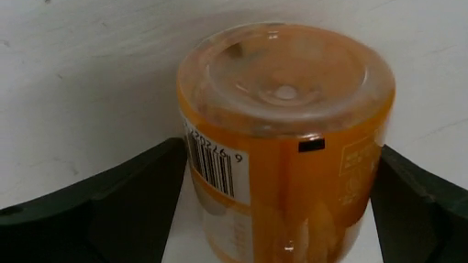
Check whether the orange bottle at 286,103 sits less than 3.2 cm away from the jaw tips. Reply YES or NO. NO.
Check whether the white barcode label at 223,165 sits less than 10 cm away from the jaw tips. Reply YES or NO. YES.
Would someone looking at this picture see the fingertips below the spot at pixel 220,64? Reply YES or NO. YES.
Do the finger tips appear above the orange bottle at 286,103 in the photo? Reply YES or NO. NO.
